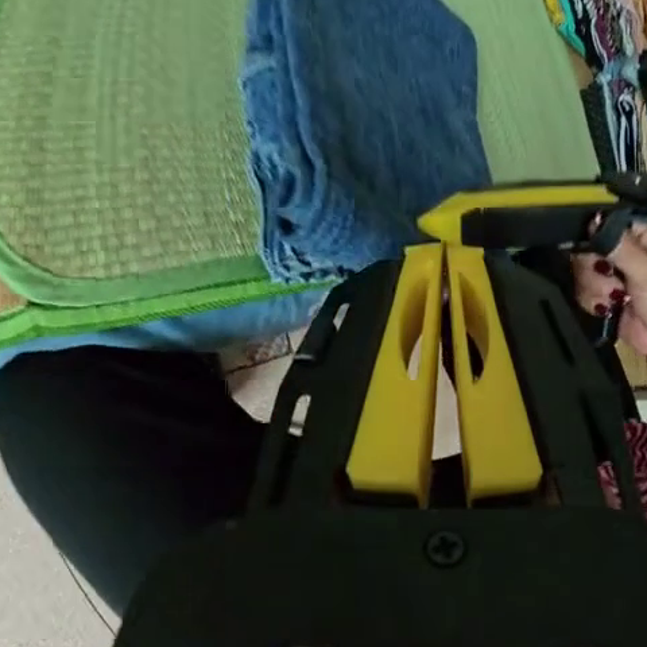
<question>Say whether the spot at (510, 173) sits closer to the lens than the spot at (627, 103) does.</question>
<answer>Yes.</answer>
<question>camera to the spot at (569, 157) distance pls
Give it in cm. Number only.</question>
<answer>61.5</answer>
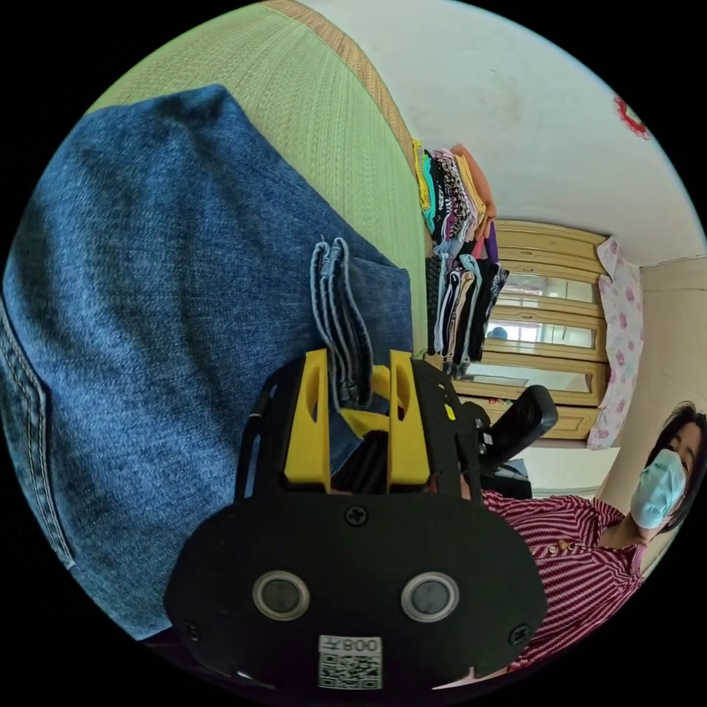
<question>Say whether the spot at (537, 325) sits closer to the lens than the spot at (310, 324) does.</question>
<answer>No.</answer>
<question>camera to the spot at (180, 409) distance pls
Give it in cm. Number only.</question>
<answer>8.0</answer>
